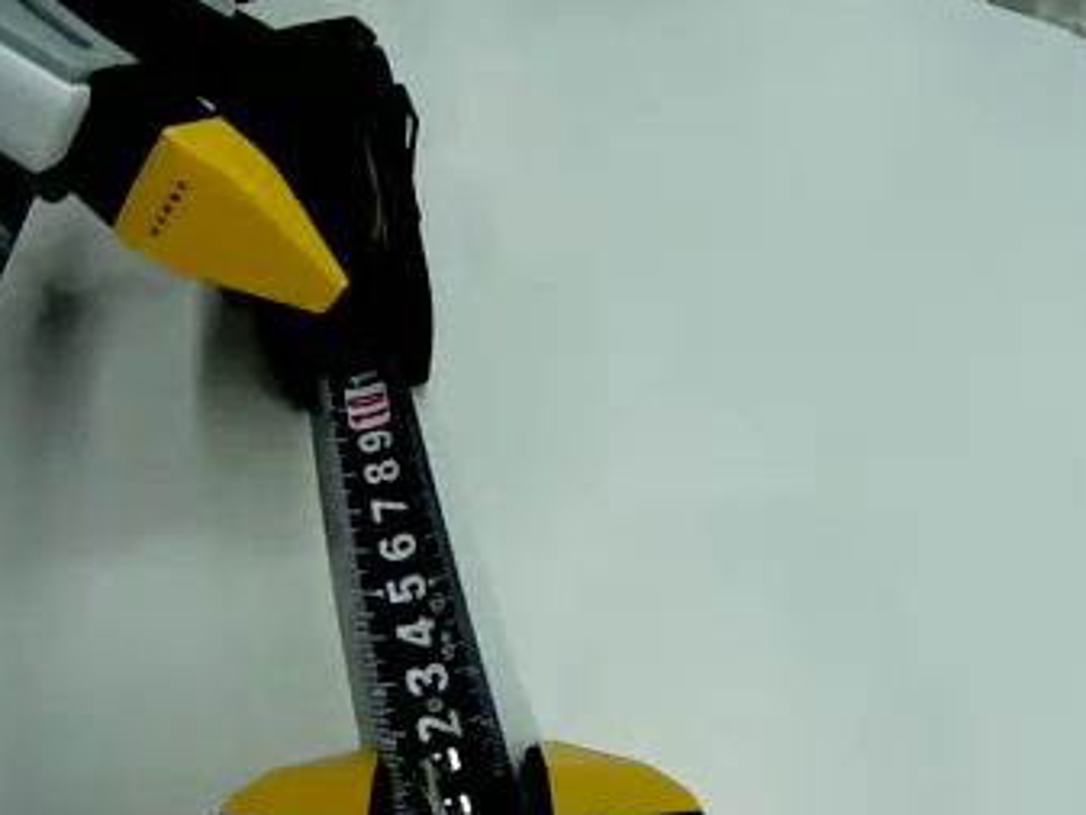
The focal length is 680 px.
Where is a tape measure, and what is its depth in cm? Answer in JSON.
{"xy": [423, 687], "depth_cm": 12.0}
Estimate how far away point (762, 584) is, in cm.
14.5
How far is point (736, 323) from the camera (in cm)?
19.5
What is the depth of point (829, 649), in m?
0.134
